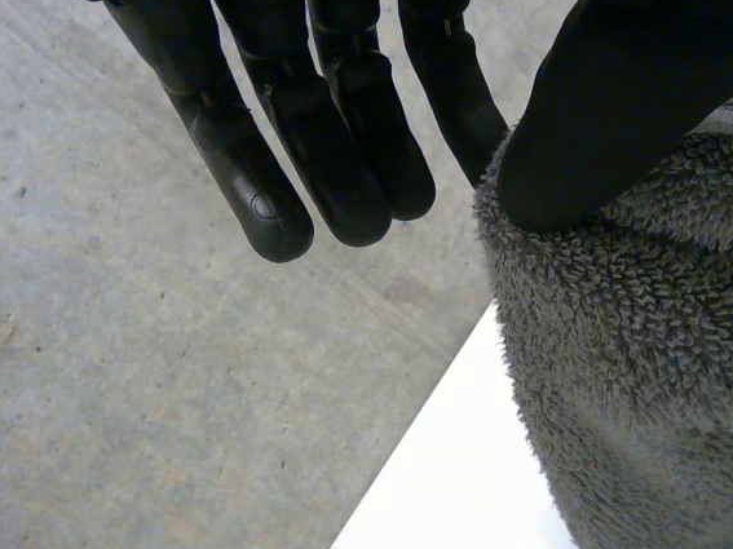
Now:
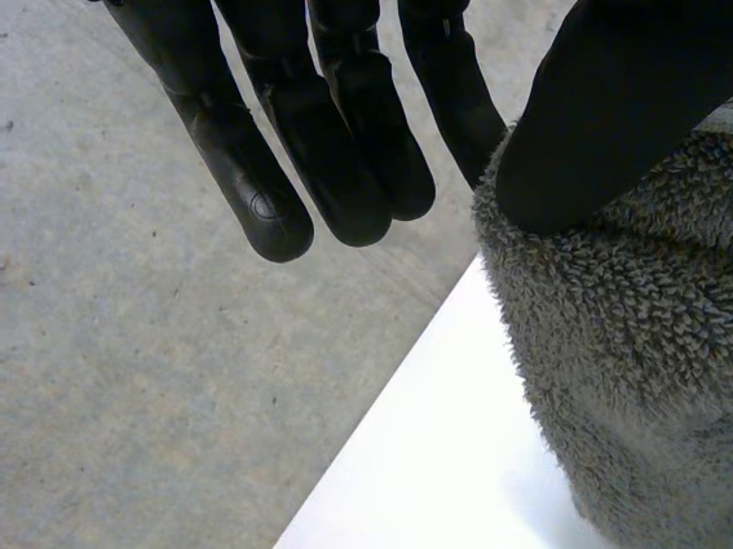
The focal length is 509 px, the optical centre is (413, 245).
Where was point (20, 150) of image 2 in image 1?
[31, 216]
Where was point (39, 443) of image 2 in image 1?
[40, 516]
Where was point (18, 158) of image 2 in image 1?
[30, 223]
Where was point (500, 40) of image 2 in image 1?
[505, 92]
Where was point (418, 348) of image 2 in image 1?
[430, 406]
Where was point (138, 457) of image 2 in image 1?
[143, 528]
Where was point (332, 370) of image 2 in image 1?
[342, 430]
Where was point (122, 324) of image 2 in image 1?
[128, 389]
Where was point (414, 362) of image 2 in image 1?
[426, 421]
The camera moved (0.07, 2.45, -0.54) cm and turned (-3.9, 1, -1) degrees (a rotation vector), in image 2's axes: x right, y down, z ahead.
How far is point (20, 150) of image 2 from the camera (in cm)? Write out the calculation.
Same point in image 1: (31, 216)
Lens distortion: small
With the camera's turn undone = (31, 216) rotated by (3.9, -1, 1) degrees = (15, 174)
Disparity in y = 174 − 150 = 24 px
Pixels from centre = 174 − 245 = -71 px
Depth = (focal length × move down − pixels from centre × move ahead) / disparity = (509 × 2.45 − (-71) × (-0.54)) / 24 = (1247.05 − 38.34) / 24 = 1208.71 / 24 = 50.4 cm
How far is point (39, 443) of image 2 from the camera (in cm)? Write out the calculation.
Same point in image 1: (40, 516)
Lens distortion: small
With the camera's turn undone = (40, 516) rotated by (3.9, -1, 1) degrees = (34, 470)
Disparity in y = 470 − 443 = 27 px
Pixels from centre = 470 − 245 = 225 px
Depth = (focal length × move down − pixels from centre × move ahead) / disparity = (509 × 2.45 − 225 × (-0.54)) / 27 = (1247.05 − (-121.5)) / 27 = 1368.55 / 27 = 50.7 cm
